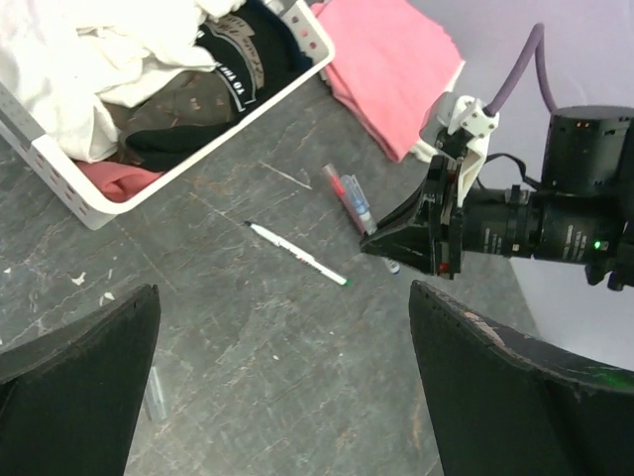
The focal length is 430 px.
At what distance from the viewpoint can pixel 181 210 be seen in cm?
37.5

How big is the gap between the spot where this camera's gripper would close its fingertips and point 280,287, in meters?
0.274

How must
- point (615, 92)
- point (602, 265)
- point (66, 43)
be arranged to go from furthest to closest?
1. point (615, 92)
2. point (602, 265)
3. point (66, 43)

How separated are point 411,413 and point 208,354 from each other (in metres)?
0.255

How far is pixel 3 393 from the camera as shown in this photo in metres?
0.064

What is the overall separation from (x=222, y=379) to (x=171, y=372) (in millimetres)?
45

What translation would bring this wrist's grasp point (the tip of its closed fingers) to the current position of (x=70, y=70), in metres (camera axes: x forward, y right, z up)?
(0.109, -0.143, 0.124)

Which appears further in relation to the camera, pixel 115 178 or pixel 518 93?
pixel 518 93

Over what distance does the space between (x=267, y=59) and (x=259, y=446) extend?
34.7 centimetres

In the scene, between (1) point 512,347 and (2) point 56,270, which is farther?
(2) point 56,270

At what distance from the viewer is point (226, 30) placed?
1.180 ft

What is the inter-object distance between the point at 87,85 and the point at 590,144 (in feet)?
1.120

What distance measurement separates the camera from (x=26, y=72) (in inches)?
9.75

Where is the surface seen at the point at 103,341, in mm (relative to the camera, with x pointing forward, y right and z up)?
(99, -51, -25)

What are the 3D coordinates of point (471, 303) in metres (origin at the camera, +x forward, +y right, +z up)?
(0.607, 0.212, -0.092)

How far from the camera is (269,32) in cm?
40.5

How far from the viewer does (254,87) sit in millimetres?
367

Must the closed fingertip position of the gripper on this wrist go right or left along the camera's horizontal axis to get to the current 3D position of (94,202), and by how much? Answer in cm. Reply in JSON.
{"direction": "left", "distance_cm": 12.3}

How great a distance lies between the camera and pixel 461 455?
106mm

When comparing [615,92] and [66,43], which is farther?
[615,92]

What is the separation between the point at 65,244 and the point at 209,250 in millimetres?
117

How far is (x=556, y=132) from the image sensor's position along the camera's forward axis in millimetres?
324

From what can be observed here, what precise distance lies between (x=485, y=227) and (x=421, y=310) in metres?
0.244

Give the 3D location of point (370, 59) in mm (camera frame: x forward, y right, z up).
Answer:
(549, 67, 226)

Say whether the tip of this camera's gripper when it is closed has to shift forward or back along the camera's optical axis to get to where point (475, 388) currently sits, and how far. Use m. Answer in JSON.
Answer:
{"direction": "back", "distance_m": 0.051}

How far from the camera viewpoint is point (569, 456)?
6.7 cm

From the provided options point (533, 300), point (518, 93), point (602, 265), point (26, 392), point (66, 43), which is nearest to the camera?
point (26, 392)
